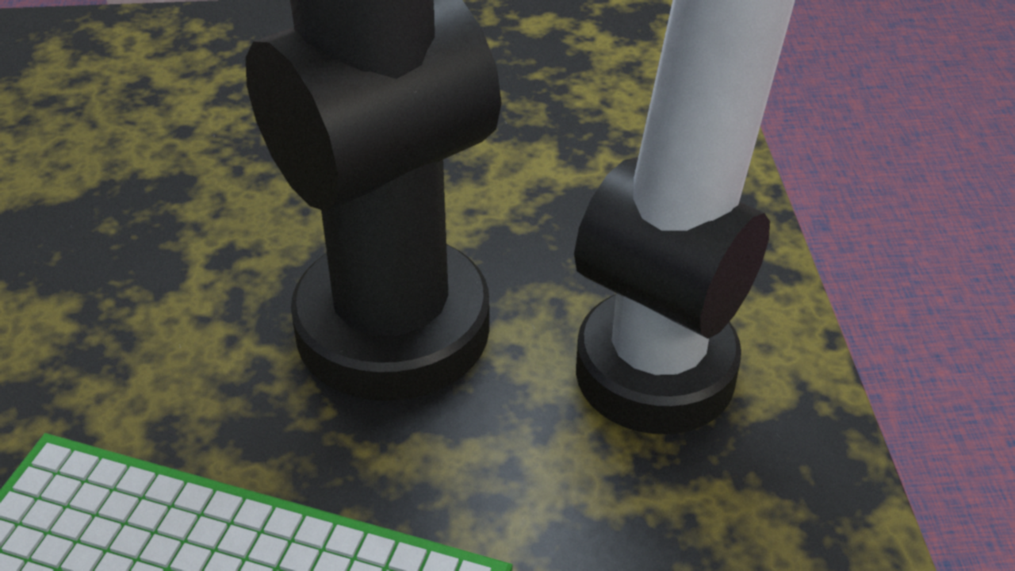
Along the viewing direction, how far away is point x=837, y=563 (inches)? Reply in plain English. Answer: Looks like 27.1 in.
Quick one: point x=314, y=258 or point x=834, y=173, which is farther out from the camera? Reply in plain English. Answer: My answer is point x=834, y=173.
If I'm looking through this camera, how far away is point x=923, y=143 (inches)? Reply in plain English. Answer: 79.0 in.
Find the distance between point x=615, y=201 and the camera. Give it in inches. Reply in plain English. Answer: Roughly 27.2 in from the viewpoint.
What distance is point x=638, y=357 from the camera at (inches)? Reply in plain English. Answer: Point x=638, y=357 sits about 29.2 in away.
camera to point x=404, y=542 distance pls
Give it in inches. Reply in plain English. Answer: Around 26.7 in.
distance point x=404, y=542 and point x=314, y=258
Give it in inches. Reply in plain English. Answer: Around 10.5 in, point to point.
